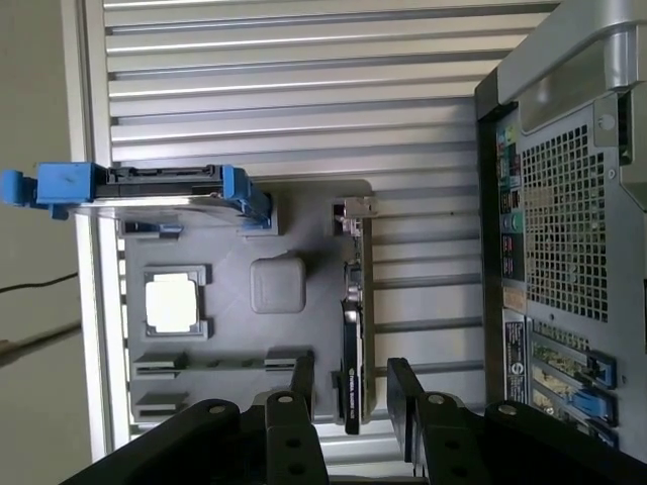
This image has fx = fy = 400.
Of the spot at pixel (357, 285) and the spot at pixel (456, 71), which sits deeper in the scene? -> the spot at pixel (456, 71)
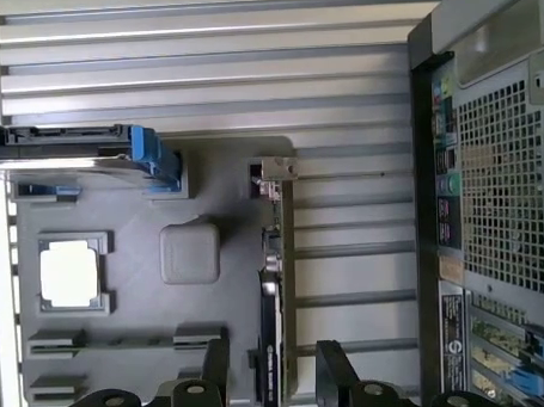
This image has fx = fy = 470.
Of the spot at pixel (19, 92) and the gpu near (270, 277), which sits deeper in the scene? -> the spot at pixel (19, 92)
